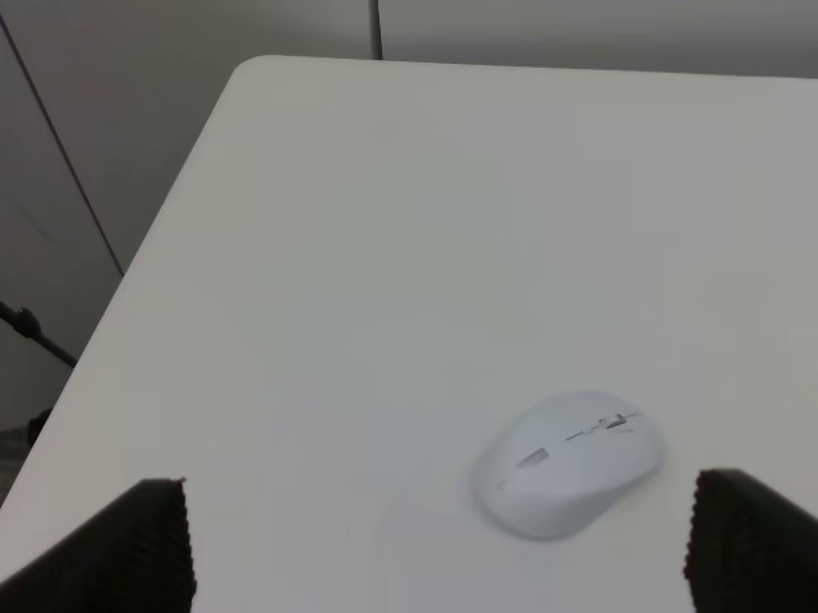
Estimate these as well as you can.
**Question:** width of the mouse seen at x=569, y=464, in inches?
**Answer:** 2.5 inches

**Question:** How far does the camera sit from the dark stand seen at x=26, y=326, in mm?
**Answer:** Roughly 860 millimetres.

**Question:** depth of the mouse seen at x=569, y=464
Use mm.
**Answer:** It's 398 millimetres away.

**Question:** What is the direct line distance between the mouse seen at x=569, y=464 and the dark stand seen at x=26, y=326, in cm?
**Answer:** I get 68.4 centimetres.

